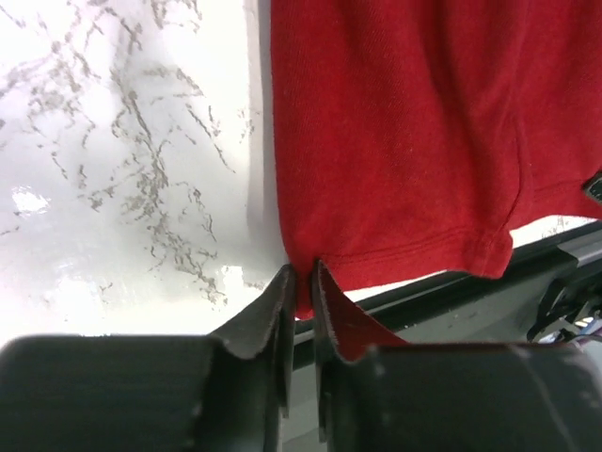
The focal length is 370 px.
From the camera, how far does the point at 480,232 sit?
190 mm

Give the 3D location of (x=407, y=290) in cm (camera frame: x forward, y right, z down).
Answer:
(21.0, 5.8, 3.6)

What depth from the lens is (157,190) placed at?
0.365 ft

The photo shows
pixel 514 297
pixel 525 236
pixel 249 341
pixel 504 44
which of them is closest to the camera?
pixel 249 341

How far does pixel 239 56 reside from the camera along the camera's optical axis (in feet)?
0.331

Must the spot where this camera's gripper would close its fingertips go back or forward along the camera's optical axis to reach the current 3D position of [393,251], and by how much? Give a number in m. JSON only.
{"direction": "forward", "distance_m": 0.021}

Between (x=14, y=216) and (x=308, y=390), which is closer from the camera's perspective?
(x=14, y=216)

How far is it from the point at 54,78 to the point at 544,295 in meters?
0.342

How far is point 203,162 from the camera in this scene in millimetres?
113

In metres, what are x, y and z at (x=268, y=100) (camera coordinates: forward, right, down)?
(0.111, -0.011, -0.038)

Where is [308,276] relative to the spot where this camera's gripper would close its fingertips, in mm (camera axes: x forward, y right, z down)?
(5, 2, 2)

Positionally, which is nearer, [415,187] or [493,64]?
[493,64]

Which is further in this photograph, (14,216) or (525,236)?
(525,236)

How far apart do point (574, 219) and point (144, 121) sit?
278mm

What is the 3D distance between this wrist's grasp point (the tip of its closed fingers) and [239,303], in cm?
2.9

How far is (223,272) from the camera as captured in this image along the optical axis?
13.9cm

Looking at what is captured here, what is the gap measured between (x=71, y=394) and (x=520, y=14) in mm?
158

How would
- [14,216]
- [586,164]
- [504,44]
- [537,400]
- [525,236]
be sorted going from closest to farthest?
[537,400]
[14,216]
[504,44]
[586,164]
[525,236]

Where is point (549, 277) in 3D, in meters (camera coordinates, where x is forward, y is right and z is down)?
(0.283, 0.189, 0.039)

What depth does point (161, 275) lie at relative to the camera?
0.419 feet

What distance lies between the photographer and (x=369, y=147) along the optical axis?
0.446 ft

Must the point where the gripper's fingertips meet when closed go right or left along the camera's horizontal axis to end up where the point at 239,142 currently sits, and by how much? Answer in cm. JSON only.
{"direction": "left", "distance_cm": 1.9}

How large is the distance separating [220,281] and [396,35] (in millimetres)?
104

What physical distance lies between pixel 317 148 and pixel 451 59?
0.187ft

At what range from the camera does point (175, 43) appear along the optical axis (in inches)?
3.65

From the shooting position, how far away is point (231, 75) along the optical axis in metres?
0.103

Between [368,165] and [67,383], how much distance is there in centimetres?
12.2
